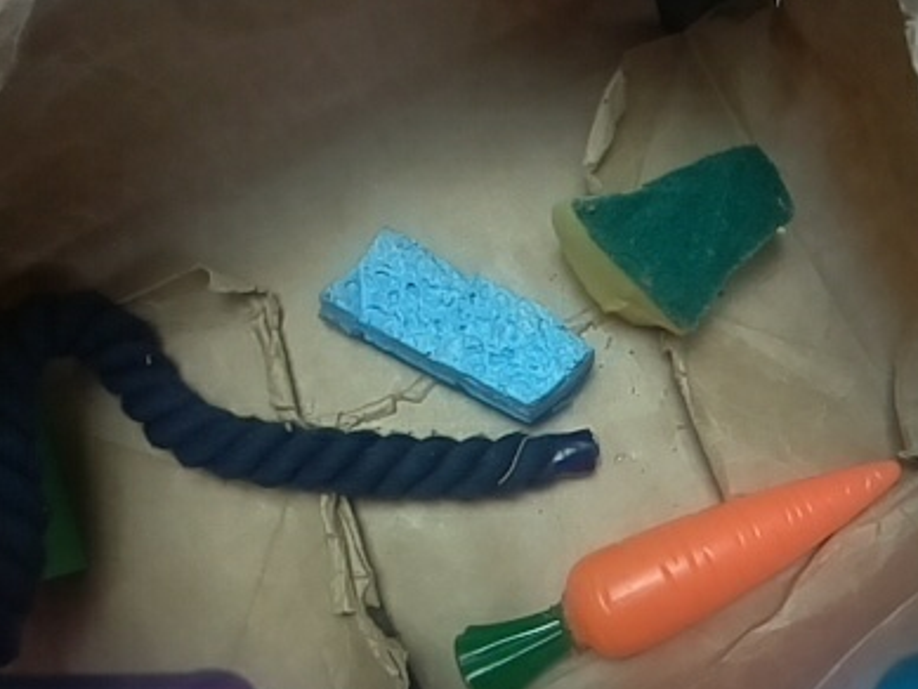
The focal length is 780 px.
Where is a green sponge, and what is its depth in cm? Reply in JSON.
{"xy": [685, 230], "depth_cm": 19.4}
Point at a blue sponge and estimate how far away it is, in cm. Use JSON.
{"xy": [459, 319], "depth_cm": 20.6}
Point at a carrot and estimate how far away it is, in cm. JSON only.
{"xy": [713, 562], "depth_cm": 20.4}
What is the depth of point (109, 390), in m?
0.207
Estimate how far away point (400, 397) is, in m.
0.223
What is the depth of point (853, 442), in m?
0.224
